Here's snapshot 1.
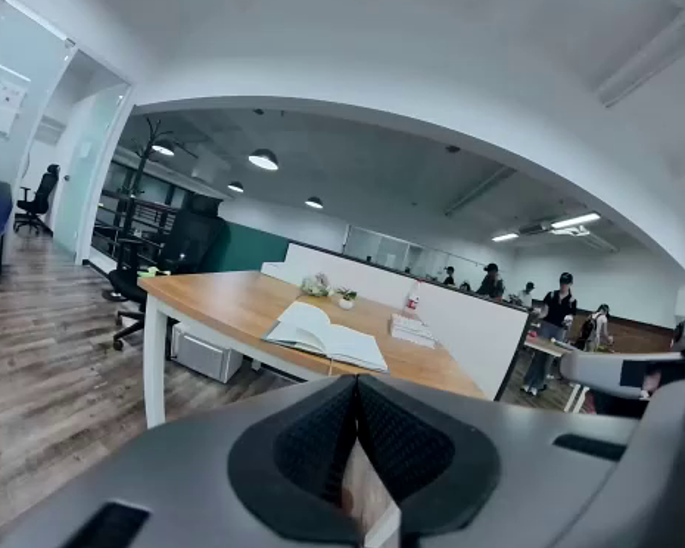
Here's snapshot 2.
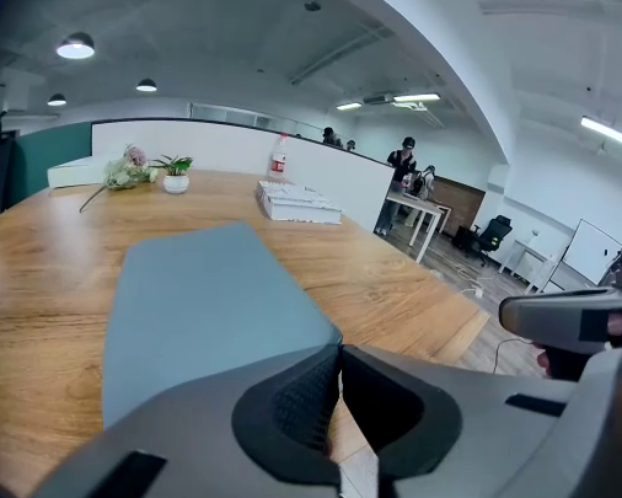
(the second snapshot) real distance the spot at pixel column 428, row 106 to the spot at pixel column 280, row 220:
5.2 m
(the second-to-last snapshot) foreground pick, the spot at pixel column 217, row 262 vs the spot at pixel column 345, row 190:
the spot at pixel column 217, row 262
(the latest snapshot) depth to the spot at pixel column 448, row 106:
2.9 m
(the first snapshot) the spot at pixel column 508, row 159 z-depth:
1.4 m
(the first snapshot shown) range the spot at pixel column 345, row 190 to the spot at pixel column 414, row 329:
5.1 m
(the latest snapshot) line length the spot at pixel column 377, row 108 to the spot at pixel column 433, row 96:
2.2 m
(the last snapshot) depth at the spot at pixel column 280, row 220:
0.4 m
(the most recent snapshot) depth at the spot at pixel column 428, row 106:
3.3 m
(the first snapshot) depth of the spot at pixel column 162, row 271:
1.4 m
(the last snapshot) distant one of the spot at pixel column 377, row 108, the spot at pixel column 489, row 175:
the spot at pixel column 377, row 108
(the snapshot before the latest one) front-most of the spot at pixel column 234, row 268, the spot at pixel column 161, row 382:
the spot at pixel column 161, row 382
